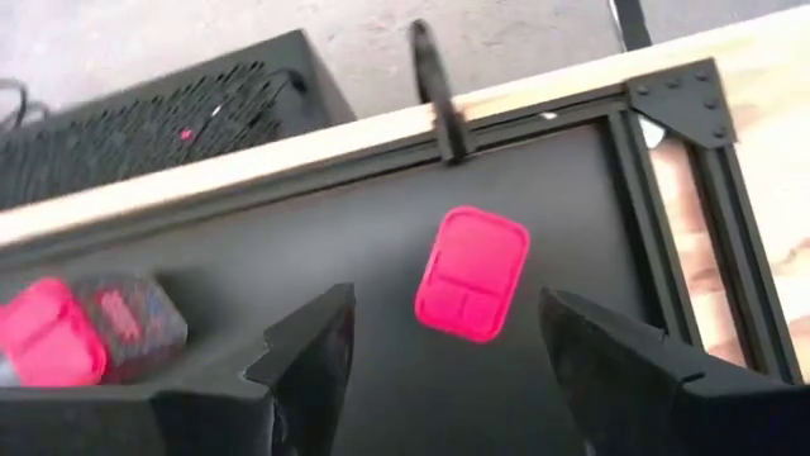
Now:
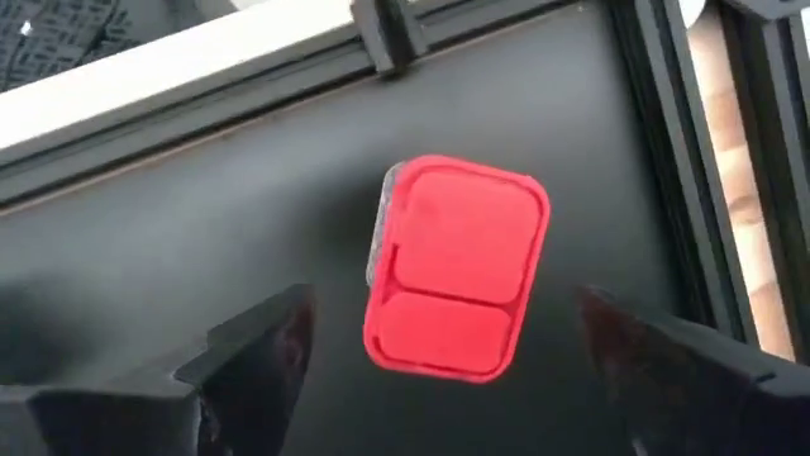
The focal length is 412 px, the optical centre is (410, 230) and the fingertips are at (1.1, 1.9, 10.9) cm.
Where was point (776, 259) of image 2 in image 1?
[736, 322]
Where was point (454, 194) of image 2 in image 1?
[472, 228]
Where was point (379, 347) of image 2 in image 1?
[423, 310]
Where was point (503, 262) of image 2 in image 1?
[497, 268]
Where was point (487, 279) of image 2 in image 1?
[488, 278]
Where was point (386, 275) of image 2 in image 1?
[432, 268]
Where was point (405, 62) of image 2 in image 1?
[461, 156]
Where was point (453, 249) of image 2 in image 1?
[470, 258]
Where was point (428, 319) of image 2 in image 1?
[452, 297]
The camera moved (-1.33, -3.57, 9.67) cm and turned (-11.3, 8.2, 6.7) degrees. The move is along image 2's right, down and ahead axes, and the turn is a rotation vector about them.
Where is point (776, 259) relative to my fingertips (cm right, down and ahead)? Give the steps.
Same point in image 1: (736, 322)
Lens distortion: small
With the camera's turn undone = (736, 322) rotated by (11.3, -8.2, -6.7) degrees = (649, 204)
Shift in x = 649 - 776 = -127 px
Pixels from centre = 649 - 410 = 239 px
Depth = (focal length * move right - pixels from centre * move ahead) / shift = (412 * (-1.33) - 239 * 9.67) / (-127) = (-547.96 - 2311.13) / (-127) = -2859.09 / (-127) = 22.5 cm
Right of the camera ~ 20.3 cm
Down from the camera ~ 1.6 cm
Offset = (right, down, depth) - fingertips = (20.3, 1.6, 22.5) - (1.1, 1.9, 10.9) = (19.2, -0.3, 11.6) cm
Would closing now pinch that exact spot? no
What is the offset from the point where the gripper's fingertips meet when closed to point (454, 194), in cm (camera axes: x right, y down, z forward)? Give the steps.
Same point in image 1: (472, 228)
Lens distortion: small
With the camera's turn undone = (472, 228) rotated by (11.3, -8.2, -6.7) degrees = (408, 142)
Shift in y = 142 - 194 = -52 px
Pixels from centre = 142 - 230 = -88 px
Depth = (focal length * move down - pixels from centre * move ahead) / shift = (412 * (-3.57) - (-88) * 9.67) / (-52) = (-1470.84 - (-850.96)) / (-52) = -619.88 / (-52) = 11.9 cm
Right of the camera = (x - centre x) * depth / focal length = (454 - 410) * 11.9 / 412 = 1.3 cm
Down from the camera = (y - centre y) * depth / focal length = (194 - 230) * 11.9 / 412 = -1.0 cm
Offset = (right, down, depth) - fingertips = (1.3, -1.0, 11.9) - (1.1, 1.9, 10.9) = (0.2, -2.9, 1.0) cm
Would closing now pinch that exact spot? no
